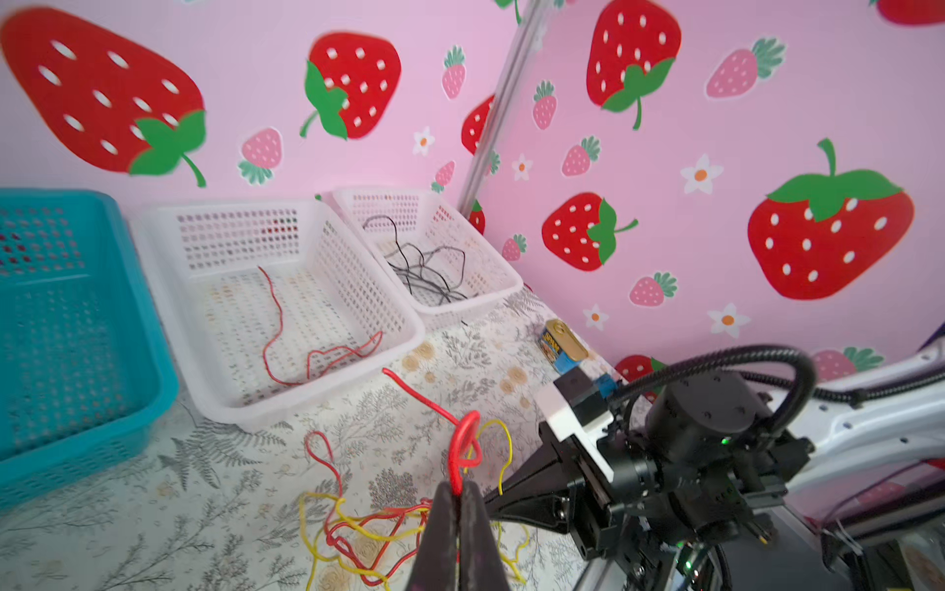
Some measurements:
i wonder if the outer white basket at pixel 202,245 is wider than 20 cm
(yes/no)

Yes.

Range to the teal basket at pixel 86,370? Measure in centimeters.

Around 37.7 cm.

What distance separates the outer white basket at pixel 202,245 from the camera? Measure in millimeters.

Around 500 mm.

